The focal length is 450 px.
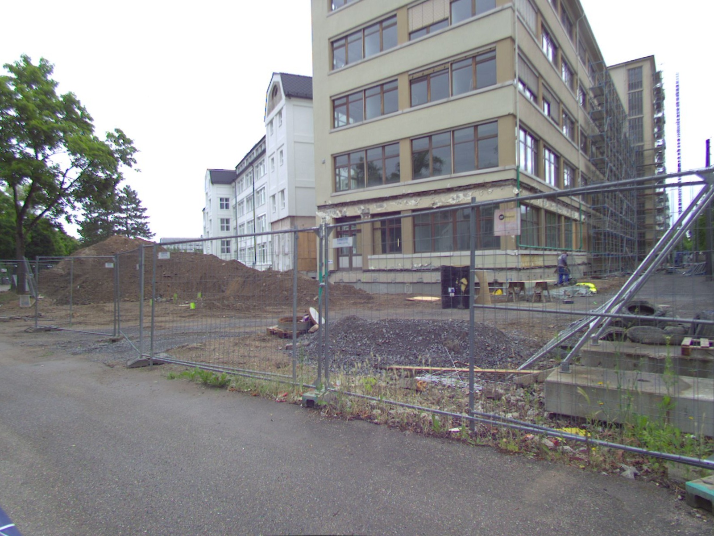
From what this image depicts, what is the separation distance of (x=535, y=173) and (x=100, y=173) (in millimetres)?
24549

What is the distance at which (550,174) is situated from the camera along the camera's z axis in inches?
1220

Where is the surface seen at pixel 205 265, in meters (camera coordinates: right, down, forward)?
(-7.77, -0.11, 22.20)

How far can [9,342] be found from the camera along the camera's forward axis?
992 cm

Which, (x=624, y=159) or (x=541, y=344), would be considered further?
(x=624, y=159)

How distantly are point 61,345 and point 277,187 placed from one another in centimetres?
3650

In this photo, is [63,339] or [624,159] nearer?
[63,339]

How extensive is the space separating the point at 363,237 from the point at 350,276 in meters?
2.64

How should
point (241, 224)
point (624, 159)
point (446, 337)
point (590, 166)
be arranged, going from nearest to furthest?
point (446, 337) < point (590, 166) < point (624, 159) < point (241, 224)

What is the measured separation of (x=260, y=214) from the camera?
2533 inches

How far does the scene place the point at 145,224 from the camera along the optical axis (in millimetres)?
76937

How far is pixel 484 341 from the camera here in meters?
7.21

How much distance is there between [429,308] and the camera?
1636 cm

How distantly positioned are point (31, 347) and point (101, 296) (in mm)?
12217

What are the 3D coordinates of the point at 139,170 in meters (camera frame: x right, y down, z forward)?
(-11.61, -5.05, 22.96)

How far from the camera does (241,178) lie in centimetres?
7512

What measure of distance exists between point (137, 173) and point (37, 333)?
13.9 metres

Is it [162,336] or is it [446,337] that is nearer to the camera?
[446,337]

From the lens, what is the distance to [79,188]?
20.0 m

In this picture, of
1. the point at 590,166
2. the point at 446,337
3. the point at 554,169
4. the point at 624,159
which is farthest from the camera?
the point at 624,159

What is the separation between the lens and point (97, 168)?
20.1 metres

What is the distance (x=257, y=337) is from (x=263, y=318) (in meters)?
5.24

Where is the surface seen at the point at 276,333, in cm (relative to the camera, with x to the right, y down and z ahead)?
(-172, 137, 947)
